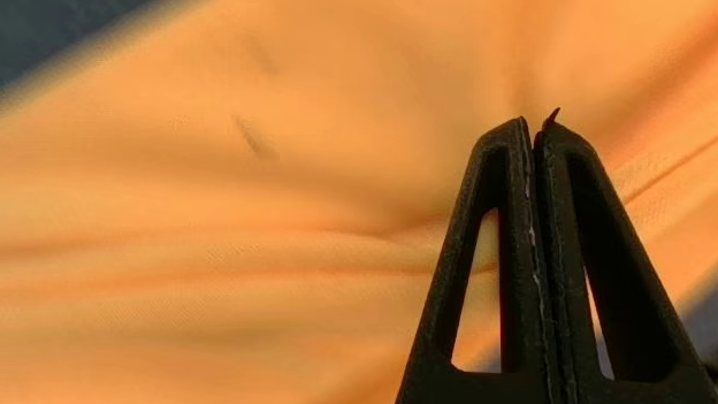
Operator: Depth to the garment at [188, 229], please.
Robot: About 0.172 meters from the camera.
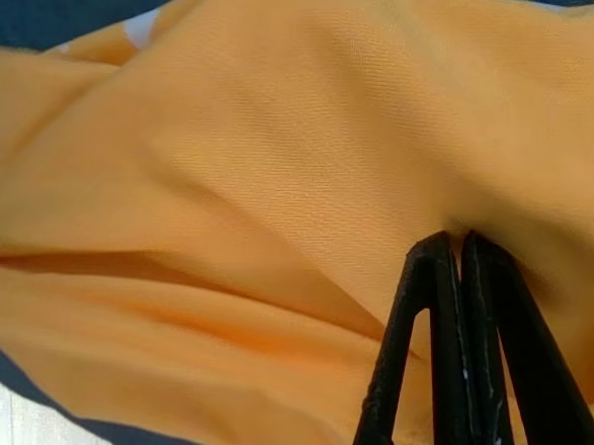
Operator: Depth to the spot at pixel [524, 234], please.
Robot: About 0.115 meters from the camera.
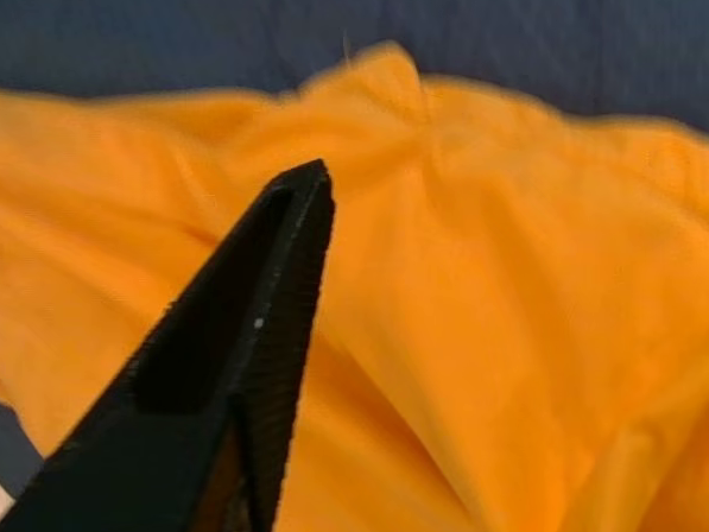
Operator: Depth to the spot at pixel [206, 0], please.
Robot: About 0.311 meters from the camera.
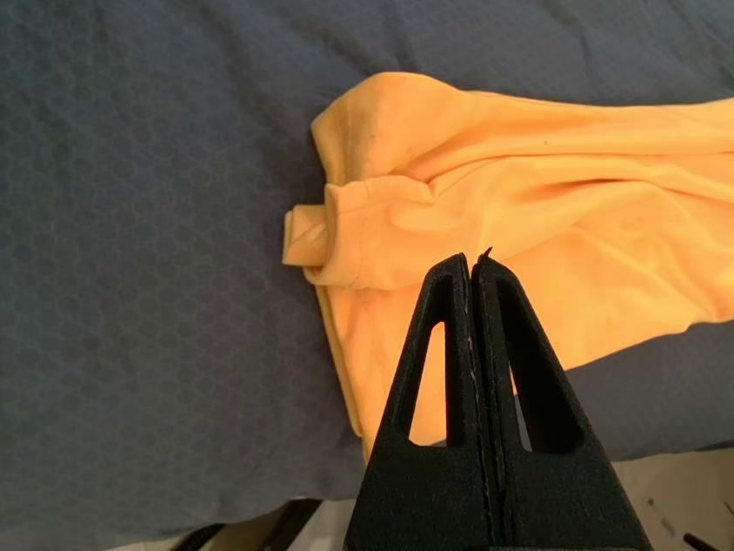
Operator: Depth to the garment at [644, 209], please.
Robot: About 0.289 meters from the camera.
